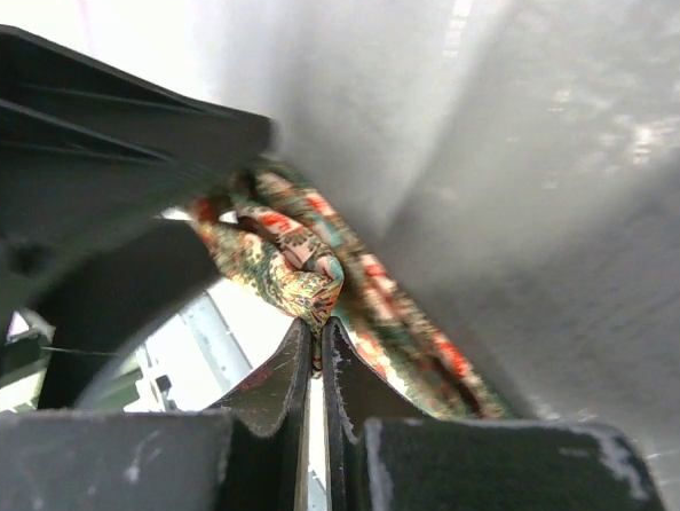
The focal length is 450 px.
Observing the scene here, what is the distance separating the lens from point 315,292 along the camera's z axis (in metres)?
0.13

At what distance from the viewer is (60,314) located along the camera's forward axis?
167 mm

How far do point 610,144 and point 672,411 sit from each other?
4.8 centimetres

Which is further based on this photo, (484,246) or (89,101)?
(89,101)

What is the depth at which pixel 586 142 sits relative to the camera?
0.244 feet

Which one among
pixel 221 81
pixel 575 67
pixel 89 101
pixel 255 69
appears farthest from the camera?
pixel 221 81

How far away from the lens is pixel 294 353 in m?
0.11

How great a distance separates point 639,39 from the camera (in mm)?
64

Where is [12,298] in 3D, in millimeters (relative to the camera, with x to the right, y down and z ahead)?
(-75, 10, 100)

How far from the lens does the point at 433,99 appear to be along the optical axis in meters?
0.10

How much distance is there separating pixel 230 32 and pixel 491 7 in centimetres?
11.1

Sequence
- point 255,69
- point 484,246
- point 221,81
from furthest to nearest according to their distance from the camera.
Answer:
point 221,81 > point 255,69 > point 484,246

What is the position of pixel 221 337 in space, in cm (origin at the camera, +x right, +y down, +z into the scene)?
(-9.1, 6.3, 34.2)

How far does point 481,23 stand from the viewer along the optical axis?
0.08 m

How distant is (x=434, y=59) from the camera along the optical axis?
93 millimetres

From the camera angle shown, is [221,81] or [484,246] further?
[221,81]

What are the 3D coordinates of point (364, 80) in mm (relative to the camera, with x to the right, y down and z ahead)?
(6, -44, 113)

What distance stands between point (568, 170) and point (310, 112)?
8.1cm

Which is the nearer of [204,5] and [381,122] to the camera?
[381,122]

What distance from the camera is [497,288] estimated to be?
0.10 meters

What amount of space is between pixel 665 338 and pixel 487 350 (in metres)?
0.04

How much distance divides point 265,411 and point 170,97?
100 millimetres

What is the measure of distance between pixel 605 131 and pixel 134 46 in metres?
0.27
